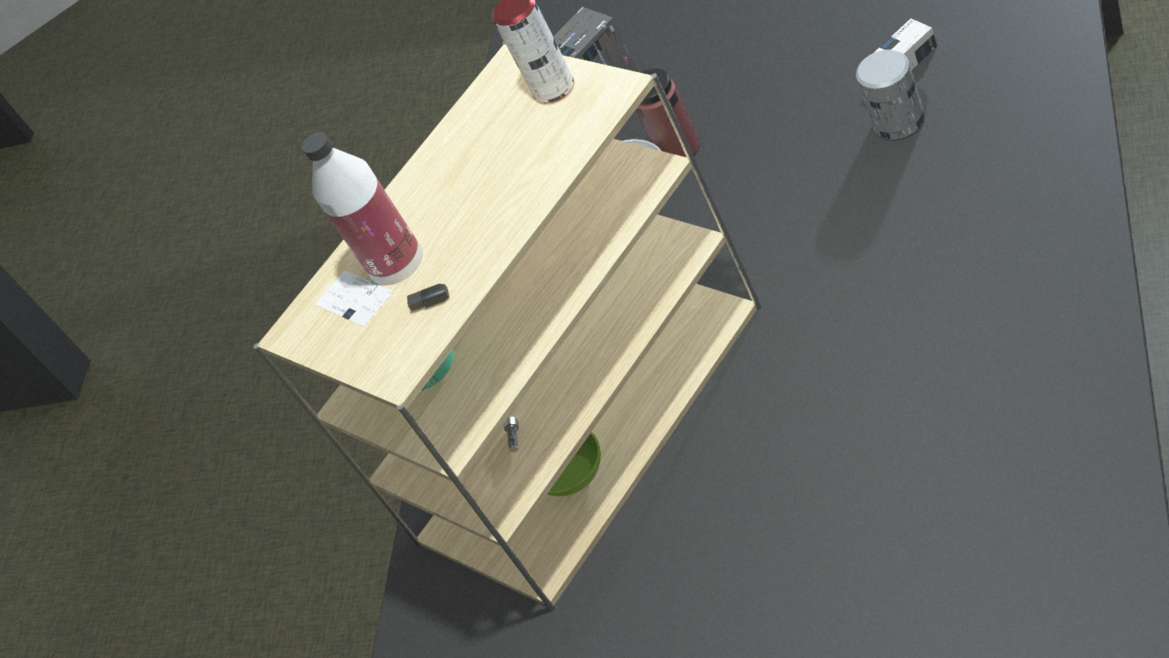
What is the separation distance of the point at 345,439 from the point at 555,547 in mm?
1503

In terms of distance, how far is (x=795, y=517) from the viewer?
2076 mm

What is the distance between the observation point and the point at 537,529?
7.196ft

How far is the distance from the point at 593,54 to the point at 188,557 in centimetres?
157.2

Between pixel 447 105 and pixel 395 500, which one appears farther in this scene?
pixel 447 105

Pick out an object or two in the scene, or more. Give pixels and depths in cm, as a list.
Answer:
- plug [427,297]: 187.3 cm
- can [889,94]: 233.6 cm

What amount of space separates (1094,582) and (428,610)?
2.711 ft

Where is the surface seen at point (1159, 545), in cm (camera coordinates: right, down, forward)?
(63.5, 23.9, 188.3)

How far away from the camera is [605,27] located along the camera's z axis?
2.548 meters

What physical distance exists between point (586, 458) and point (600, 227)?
33.2 centimetres

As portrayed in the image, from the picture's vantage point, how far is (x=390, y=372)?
1.844 metres

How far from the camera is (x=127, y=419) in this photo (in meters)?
3.877

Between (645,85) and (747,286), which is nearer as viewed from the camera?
(645,85)

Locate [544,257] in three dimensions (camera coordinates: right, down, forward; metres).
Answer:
(-0.048, -0.087, 2.079)

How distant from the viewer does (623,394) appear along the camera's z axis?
228.2cm

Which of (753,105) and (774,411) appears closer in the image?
(774,411)

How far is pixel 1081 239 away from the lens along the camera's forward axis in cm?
218.0

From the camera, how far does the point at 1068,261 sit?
216.6cm
